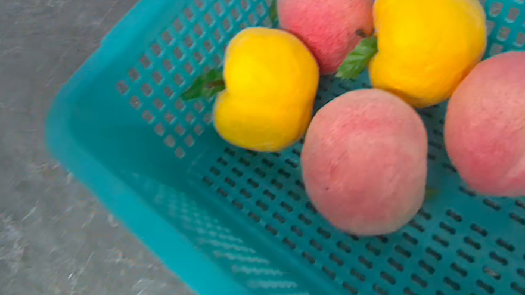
> Grasp planning: width of the pink-red fuzzy toy peach near column 367, row 143?
Roughly 6.8 centimetres.
> Find the distance between the pink-red fuzzy toy peach near column 367, row 143 and the camera.
Maybe 21.3 centimetres.
